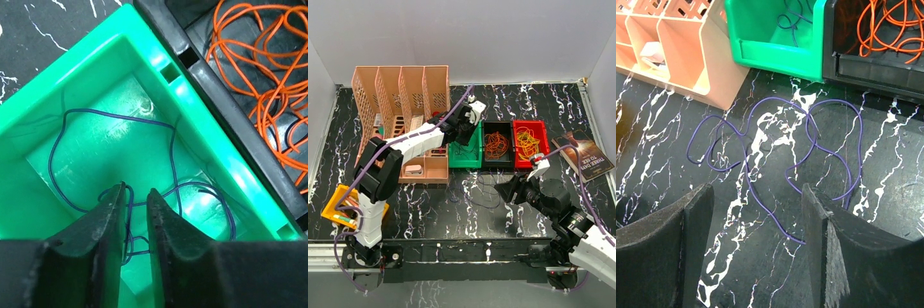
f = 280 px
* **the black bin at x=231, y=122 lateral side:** right
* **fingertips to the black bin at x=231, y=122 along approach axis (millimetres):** 6
